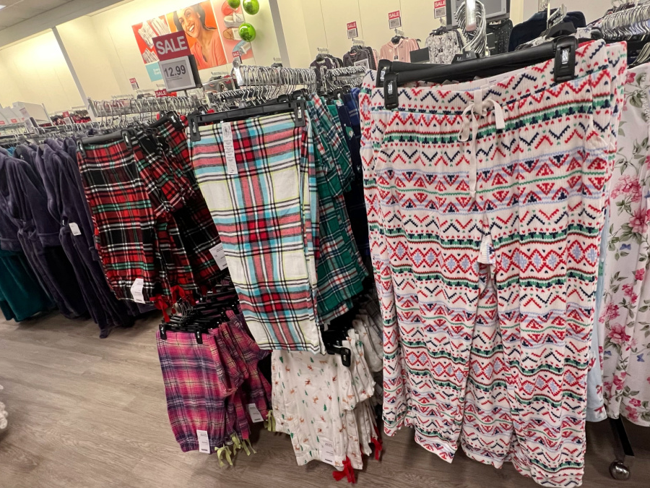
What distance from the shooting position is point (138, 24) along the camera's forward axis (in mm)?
5287

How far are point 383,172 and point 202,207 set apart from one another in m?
0.87

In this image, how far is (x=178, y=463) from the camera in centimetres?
161

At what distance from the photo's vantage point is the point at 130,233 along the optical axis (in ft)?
4.55

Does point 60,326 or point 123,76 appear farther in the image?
point 123,76

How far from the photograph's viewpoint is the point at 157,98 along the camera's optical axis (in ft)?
7.44

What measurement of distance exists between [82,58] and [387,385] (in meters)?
6.98

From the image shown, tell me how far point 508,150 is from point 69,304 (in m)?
2.98

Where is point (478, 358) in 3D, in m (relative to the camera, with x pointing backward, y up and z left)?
(-0.92, -0.32, -0.43)

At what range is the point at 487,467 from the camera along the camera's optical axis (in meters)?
1.27

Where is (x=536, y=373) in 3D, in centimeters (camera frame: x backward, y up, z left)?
(-83, -32, -53)

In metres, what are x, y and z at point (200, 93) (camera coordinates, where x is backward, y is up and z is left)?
(-2.58, 1.10, 0.90)

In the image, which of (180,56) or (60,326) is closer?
(180,56)

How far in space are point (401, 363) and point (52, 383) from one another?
238 cm

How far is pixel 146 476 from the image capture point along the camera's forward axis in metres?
1.58

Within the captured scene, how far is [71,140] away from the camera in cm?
205

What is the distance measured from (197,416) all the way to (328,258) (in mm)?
869

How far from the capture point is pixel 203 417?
4.63 feet

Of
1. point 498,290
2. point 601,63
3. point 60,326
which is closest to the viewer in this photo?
point 601,63

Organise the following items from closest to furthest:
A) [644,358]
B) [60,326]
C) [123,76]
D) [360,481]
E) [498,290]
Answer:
[498,290] → [644,358] → [360,481] → [60,326] → [123,76]

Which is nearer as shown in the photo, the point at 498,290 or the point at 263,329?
the point at 498,290

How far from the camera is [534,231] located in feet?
2.37

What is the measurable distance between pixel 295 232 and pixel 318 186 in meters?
0.18
